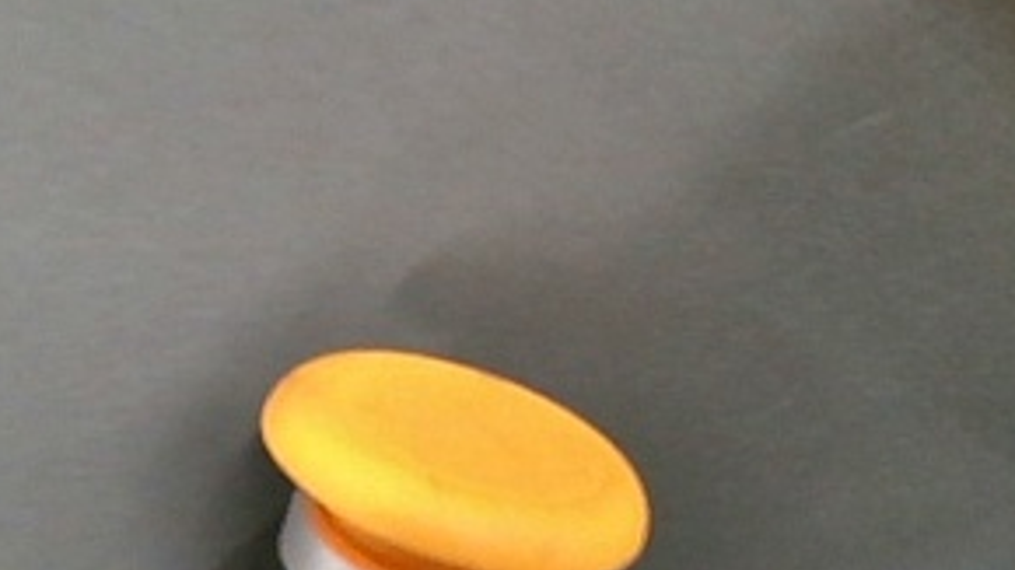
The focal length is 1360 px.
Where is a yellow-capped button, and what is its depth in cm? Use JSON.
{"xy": [449, 466], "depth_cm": 12.9}
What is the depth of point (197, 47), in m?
0.155
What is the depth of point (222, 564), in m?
0.171
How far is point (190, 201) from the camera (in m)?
0.160
